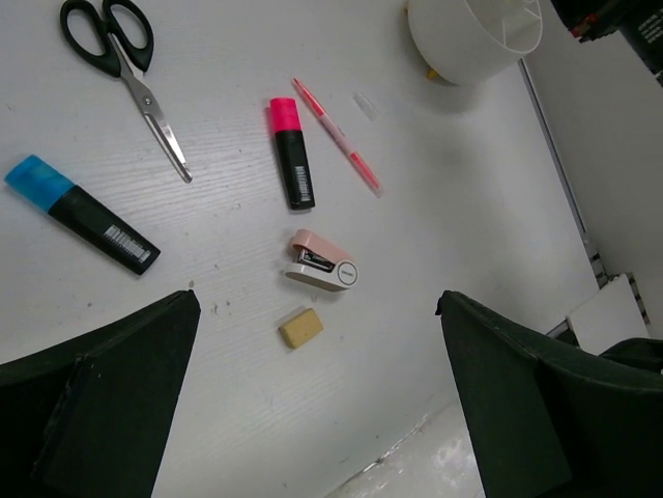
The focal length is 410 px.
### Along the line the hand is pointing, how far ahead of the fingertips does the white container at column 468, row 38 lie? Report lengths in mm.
375 millimeters

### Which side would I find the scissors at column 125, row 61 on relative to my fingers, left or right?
Left

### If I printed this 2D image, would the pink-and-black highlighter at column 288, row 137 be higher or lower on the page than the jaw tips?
Higher

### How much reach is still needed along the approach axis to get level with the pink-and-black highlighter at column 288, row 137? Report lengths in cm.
23.4 centimeters

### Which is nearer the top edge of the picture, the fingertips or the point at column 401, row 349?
The fingertips

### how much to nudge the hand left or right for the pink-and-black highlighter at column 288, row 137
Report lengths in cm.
3.5 centimeters to the left

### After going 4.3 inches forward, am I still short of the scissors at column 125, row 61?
Yep

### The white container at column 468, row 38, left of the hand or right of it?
Right

